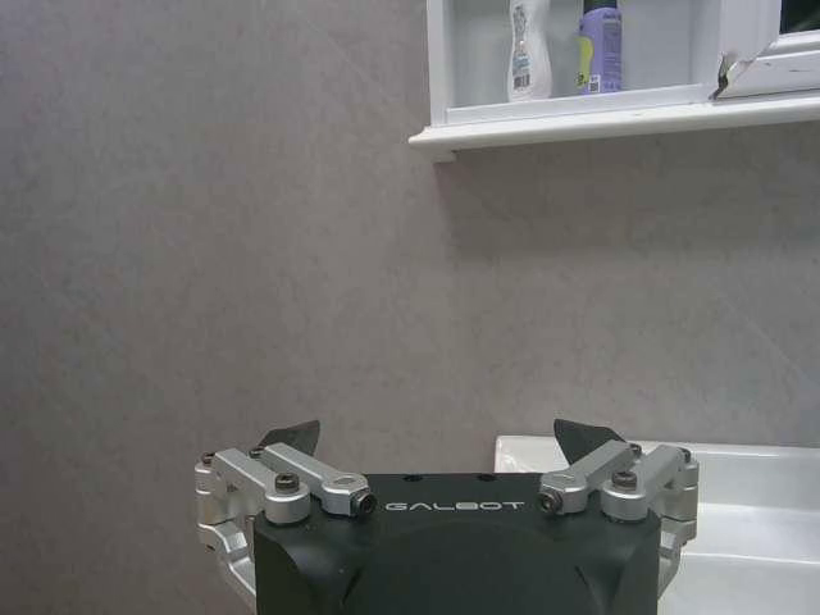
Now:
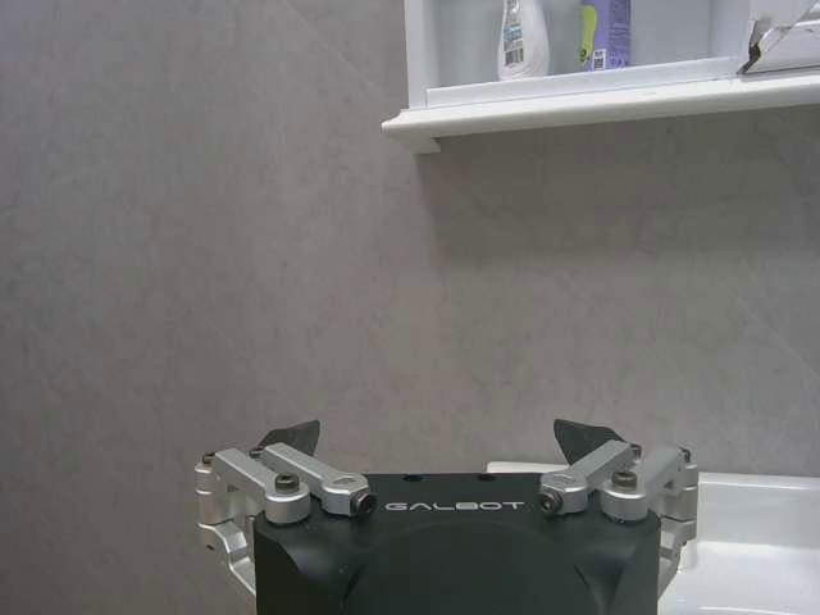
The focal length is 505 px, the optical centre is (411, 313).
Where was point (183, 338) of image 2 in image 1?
[222, 327]
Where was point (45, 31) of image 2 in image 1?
[102, 53]
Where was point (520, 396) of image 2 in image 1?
[526, 377]
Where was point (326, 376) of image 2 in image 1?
[352, 360]
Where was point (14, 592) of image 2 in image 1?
[63, 560]
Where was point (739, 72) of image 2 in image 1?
[711, 97]
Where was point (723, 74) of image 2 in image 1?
[697, 99]
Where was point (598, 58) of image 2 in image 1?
[594, 82]
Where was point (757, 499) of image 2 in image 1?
[734, 465]
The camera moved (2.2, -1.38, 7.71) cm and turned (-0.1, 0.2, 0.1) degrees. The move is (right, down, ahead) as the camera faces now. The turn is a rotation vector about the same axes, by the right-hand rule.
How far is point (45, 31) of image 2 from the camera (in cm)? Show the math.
In image 1: (102, 53)
Lens distortion: small
Corrected for the turn = (102, 53) rotated by (0.1, -0.2, -0.1) degrees = (99, 52)
Shift in x = 99 - 45 = 54 px
Pixels from centre = 99 - 411 = -312 px
Depth = (focal length · move right - pixels from centre · move ahead) / shift = (505 · 2.2 - (-312) · 7.71) / 54 = (1111 - (-2405.52)) / 54 = 3516.52 / 54 = 65.1 cm
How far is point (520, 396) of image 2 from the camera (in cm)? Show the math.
In image 1: (526, 377)
Lens distortion: small
Corrected for the turn = (526, 377) rotated by (0.1, -0.2, -0.1) degrees = (524, 376)
Shift in y = 376 - 396 = -20 px
Pixels from centre = 376 - 313 = 63 px
Depth = (focal length · move down - pixels from centre · move ahead) / shift = (505 · (-1.38) - 63 · 7.71) / (-20) = (-696.9 - 485.73) / (-20) = -1182.63 / (-20) = 59.1 cm
